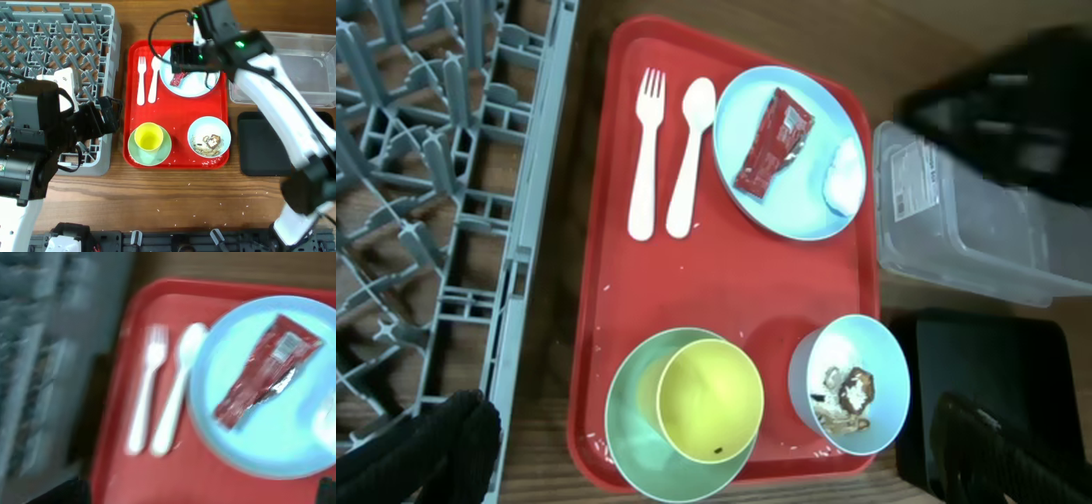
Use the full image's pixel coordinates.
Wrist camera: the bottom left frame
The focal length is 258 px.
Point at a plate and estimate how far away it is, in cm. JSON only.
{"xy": [269, 434], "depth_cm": 26.8}
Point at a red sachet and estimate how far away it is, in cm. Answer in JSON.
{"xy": [265, 371], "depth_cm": 26.4}
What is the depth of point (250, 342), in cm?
27.8
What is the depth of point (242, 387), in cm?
27.1
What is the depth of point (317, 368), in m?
0.26
